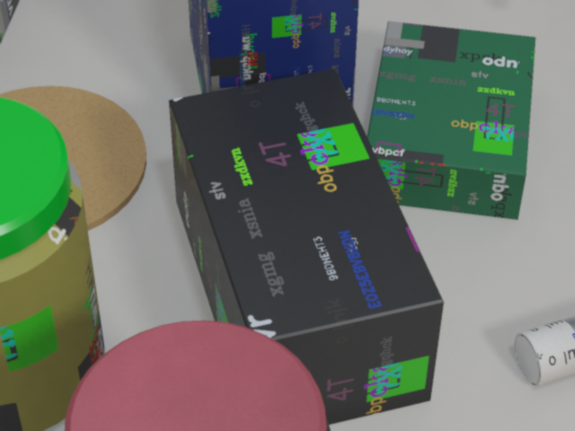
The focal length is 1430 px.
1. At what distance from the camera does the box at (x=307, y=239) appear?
around 52.0 cm
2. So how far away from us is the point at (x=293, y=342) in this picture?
around 49.3 cm
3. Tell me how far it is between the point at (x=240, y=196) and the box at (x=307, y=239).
around 3.3 cm
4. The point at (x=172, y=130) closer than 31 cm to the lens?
no
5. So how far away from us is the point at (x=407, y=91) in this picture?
around 62.2 cm
